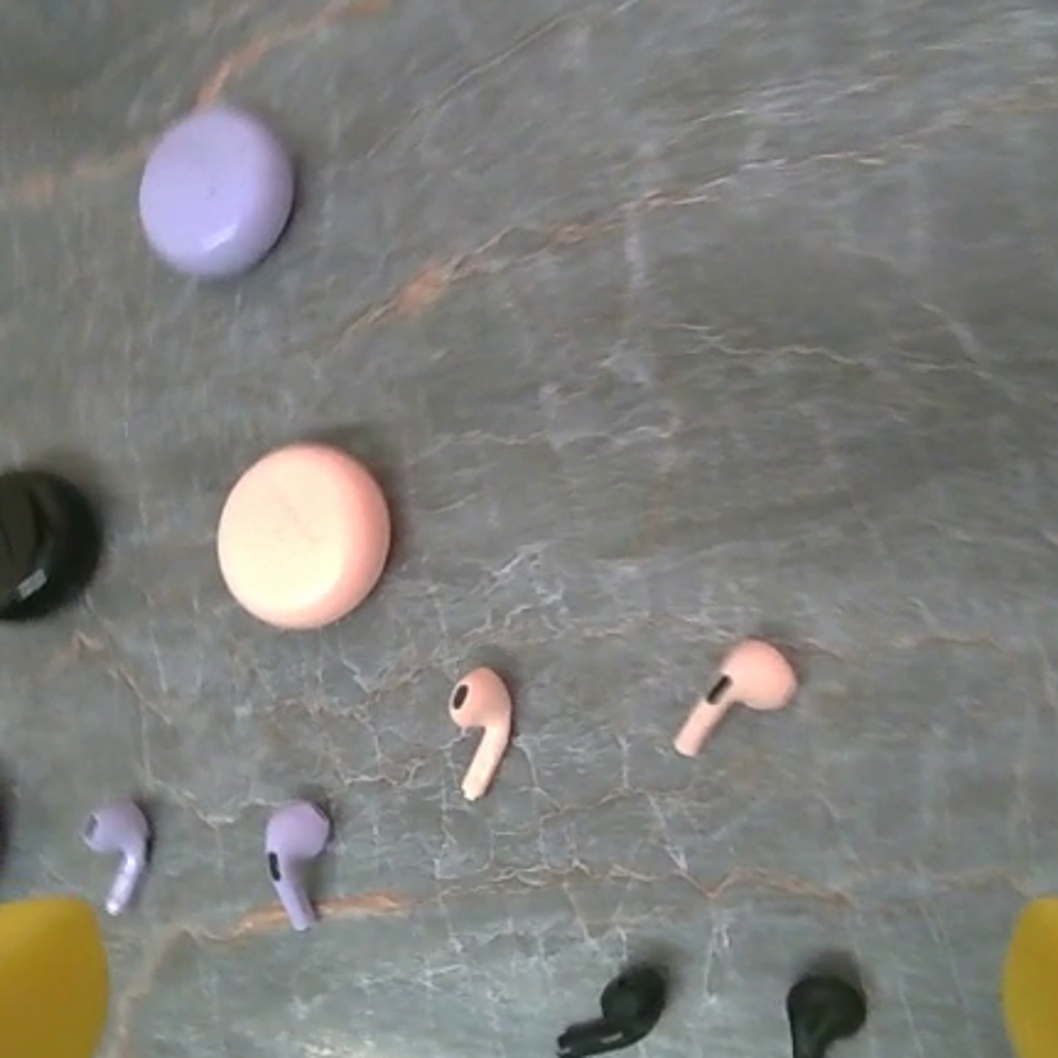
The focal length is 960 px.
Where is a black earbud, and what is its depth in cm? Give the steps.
Location: (634, 995)
Endpoints: (584, 1057), (660, 973)
Apparent size = √((660 − 584)² + (1057 − 973)²) = 113 px
Actual size ≈ 2.7 cm
Distance from the camera = focal length × actual size / apparent size = 960 × 2.7 / 113 = 22.9 cm
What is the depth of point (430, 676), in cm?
25.4
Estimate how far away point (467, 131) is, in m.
0.27
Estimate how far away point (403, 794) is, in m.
0.25
